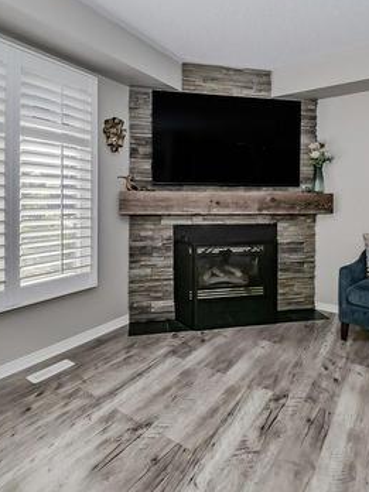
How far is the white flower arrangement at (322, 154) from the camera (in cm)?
356.8
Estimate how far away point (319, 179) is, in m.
3.580
